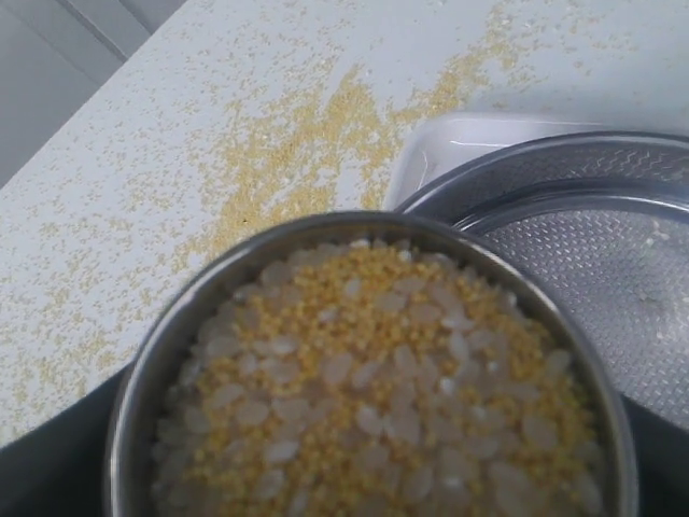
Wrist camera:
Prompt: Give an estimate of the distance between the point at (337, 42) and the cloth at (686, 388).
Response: I can't find the cloth in this picture.

